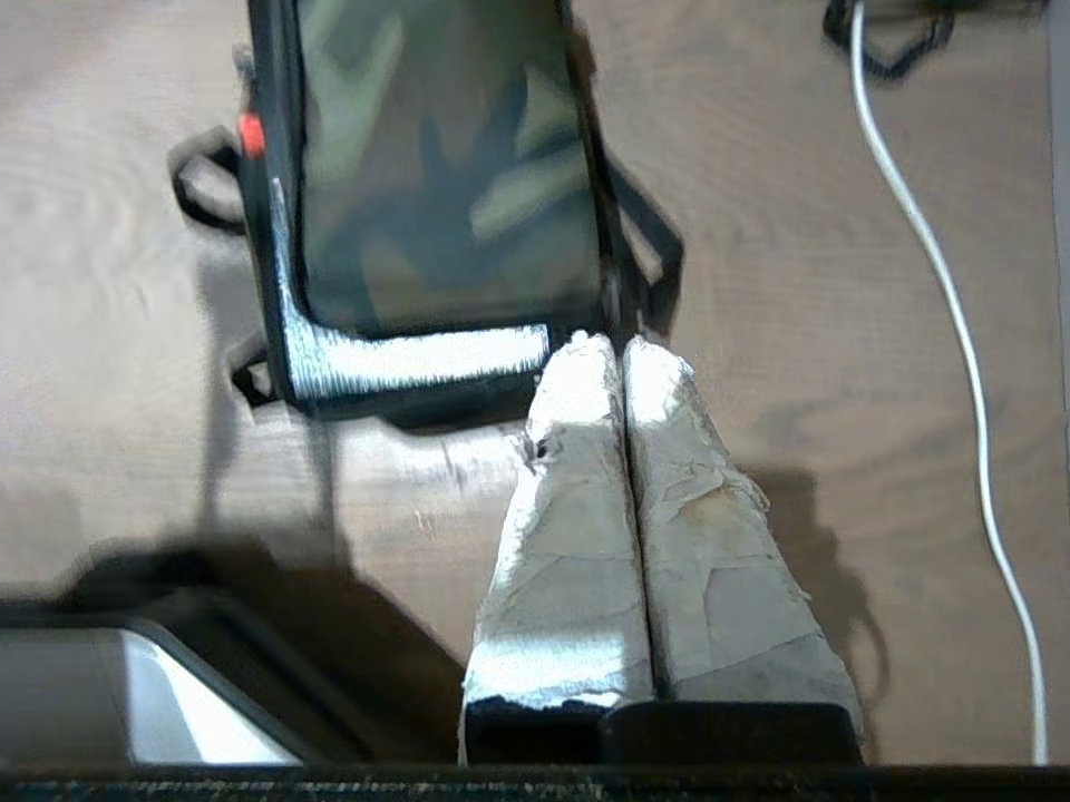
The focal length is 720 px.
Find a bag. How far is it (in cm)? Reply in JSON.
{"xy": [436, 193], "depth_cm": 42.1}
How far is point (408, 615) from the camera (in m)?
0.600
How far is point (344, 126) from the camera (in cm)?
42.2
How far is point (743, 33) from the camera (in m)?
0.593
